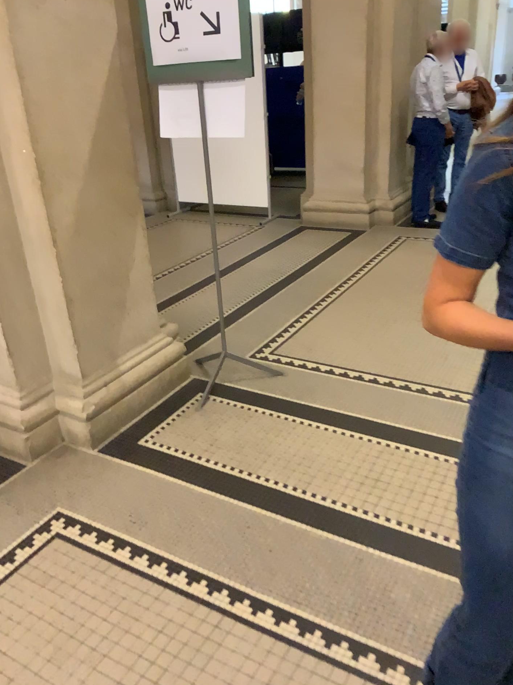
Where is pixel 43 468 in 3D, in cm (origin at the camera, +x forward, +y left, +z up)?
(245, 90, -53)

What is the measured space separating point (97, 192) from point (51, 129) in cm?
32

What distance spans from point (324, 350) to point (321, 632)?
1824 millimetres

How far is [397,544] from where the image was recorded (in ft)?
6.32

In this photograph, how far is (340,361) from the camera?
10.3 feet

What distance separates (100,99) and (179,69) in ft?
1.17

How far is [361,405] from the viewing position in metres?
2.75

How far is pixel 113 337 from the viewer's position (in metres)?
2.67

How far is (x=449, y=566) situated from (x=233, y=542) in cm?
70

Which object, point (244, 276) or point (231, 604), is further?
point (244, 276)

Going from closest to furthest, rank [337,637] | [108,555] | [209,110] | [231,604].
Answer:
[337,637], [231,604], [108,555], [209,110]

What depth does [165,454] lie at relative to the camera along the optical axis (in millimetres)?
2489

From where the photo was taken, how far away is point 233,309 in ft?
12.8

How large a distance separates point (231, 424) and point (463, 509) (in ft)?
5.70

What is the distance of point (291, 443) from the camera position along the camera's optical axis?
2.51 m

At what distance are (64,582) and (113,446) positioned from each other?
0.77 meters

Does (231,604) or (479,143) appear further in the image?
(231,604)

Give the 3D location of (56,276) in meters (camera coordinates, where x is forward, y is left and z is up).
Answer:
(2.33, 0.80, 0.26)

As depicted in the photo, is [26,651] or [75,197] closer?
[26,651]

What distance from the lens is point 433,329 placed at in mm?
975

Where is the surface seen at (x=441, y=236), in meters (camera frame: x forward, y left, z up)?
(0.94, -0.30, 0.17)

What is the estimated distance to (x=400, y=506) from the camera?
2.09 meters

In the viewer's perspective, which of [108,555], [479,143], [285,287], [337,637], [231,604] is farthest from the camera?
[285,287]
